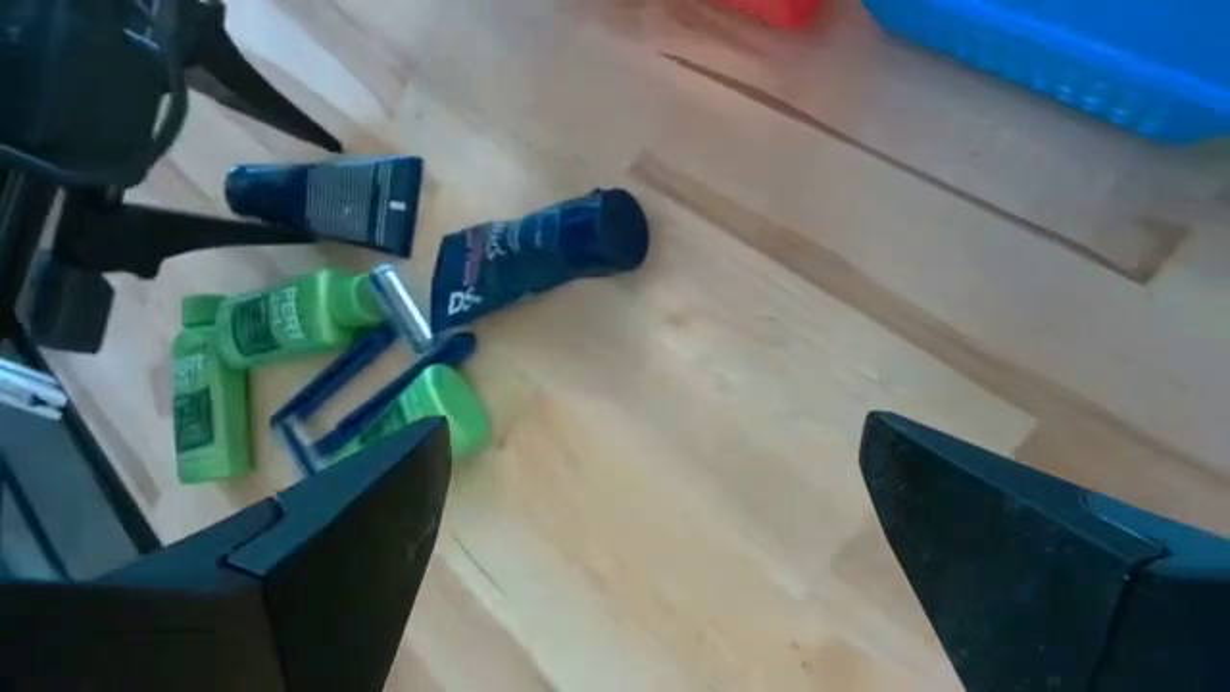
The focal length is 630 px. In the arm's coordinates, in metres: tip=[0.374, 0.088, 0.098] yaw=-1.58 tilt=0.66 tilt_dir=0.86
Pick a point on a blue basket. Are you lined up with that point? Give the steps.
Blue basket: at (1125, 58)
Where the gripper would land if lowered vertically: (815, 417)
Gap right in the picture ≈ 0.073 m
Gap up in the picture ≈ 0.076 m
Picture right, in the arm's axes = (cos(yaw), sin(yaw)) = (cos(-1.58), sin(-1.58)) = (-0.009, -1.000)
Picture up, in the arm's axes = (-sin(yaw), cos(yaw)) = (1.000, -0.009)
Move = gap right * picture right + gap up * picture up = 0.073 * (-0.009, -1.000) + 0.076 * (1.000, -0.009) = (0.075, -0.074) m
Goal = tip + move = (0.374, 0.088) + (0.075, -0.074) = (0.449, 0.014) m
Distance to move = sqrt(0.075^2 + (-0.074)^2) = 0.105 m
Lined up (within 0.02 m)? 0.105 >= 0.02, so no
